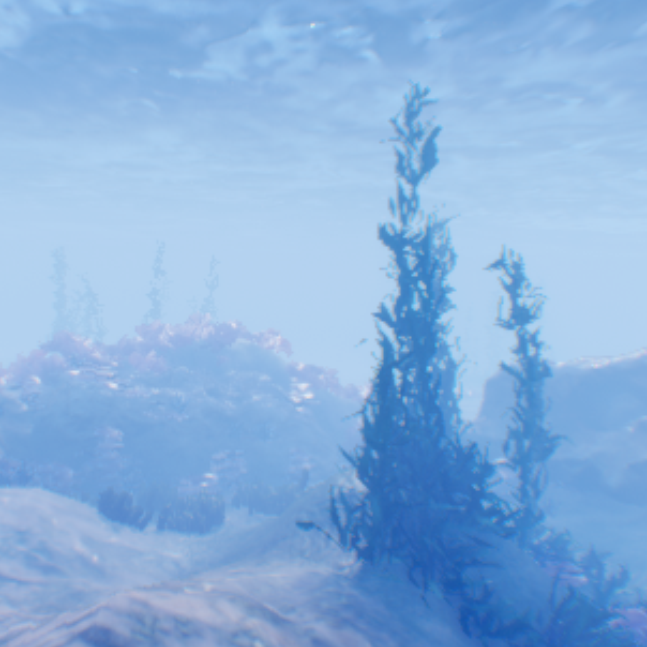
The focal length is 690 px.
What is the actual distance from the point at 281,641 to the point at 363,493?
4374mm

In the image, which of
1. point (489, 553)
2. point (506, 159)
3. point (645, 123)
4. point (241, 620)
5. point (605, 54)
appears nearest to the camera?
point (241, 620)

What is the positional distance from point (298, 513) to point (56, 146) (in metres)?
27.1

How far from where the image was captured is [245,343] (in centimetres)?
2477

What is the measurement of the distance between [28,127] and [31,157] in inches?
270

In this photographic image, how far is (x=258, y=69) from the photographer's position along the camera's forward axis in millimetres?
21672

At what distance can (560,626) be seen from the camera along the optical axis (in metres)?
10.3

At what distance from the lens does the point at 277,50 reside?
20053mm

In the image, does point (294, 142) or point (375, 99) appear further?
point (294, 142)

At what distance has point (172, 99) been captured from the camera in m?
24.7

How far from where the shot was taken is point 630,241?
72.5 m

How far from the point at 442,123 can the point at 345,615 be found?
24.0 m

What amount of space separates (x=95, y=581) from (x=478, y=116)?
2296 cm

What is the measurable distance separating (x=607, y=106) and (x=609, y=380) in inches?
429

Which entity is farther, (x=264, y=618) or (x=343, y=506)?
(x=343, y=506)

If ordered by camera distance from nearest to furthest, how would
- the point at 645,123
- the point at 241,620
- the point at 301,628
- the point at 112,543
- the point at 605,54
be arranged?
the point at 241,620 < the point at 301,628 < the point at 112,543 < the point at 605,54 < the point at 645,123

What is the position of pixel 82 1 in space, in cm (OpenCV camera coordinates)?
(-614, -822, 1621)

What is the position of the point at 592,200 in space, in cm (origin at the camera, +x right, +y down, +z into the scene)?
(1654, -805, 4784)

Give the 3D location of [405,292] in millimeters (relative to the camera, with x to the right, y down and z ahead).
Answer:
(1255, -548, 11959)

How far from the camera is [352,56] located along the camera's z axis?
68.1 feet

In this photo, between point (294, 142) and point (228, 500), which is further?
point (294, 142)

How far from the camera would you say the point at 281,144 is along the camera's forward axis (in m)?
32.0

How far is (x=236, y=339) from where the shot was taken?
25.0 m
